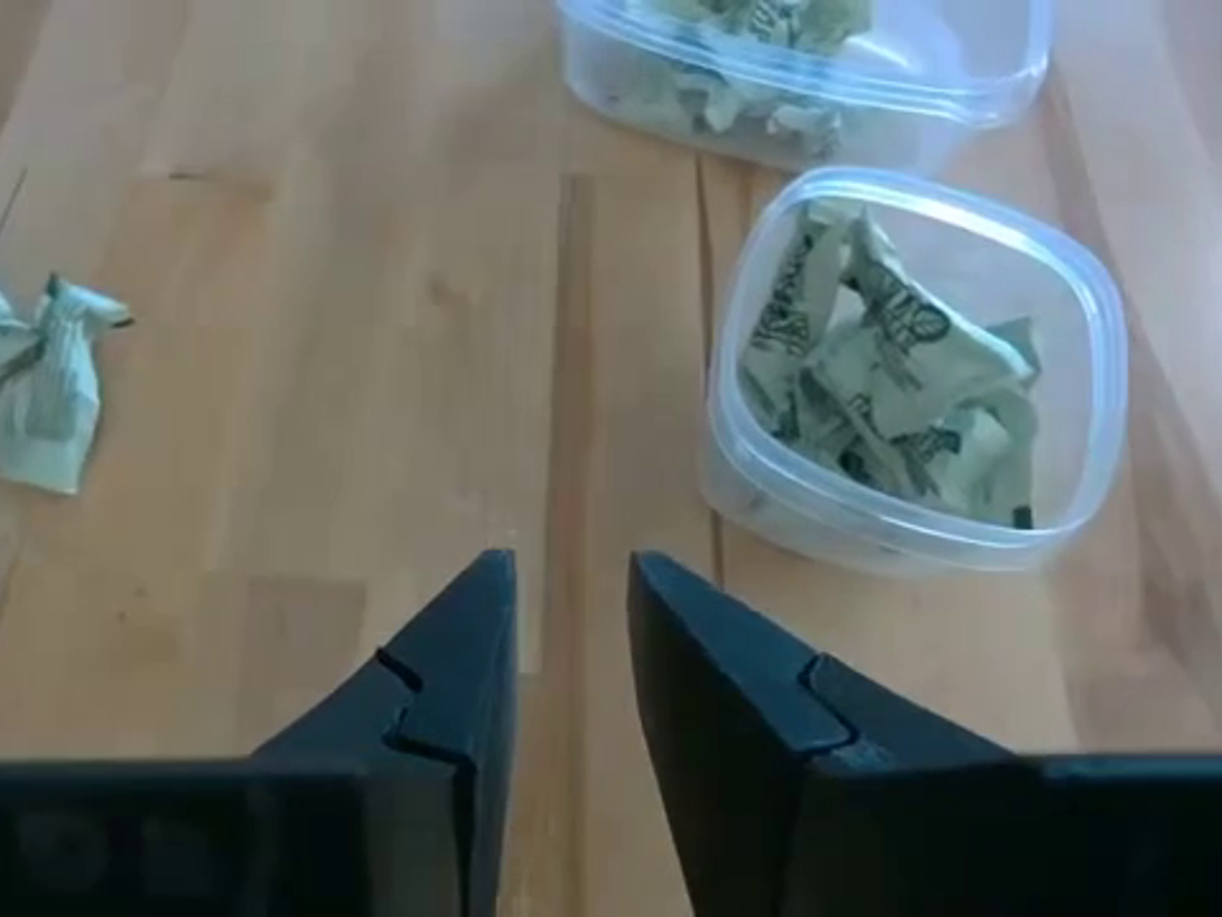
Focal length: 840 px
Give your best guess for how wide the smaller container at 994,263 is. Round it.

roughly 0.08 m

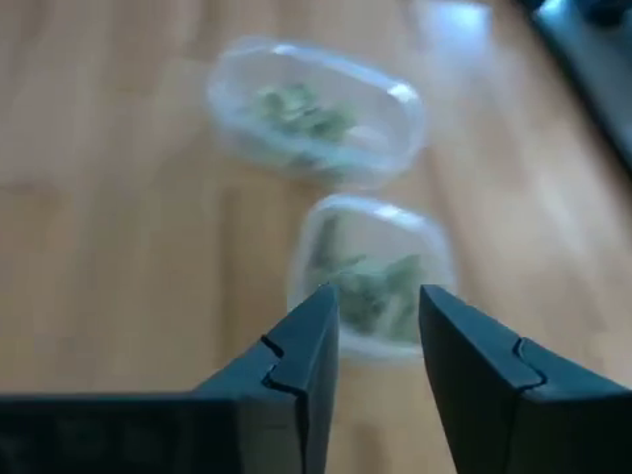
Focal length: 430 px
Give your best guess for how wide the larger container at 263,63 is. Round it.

roughly 0.15 m

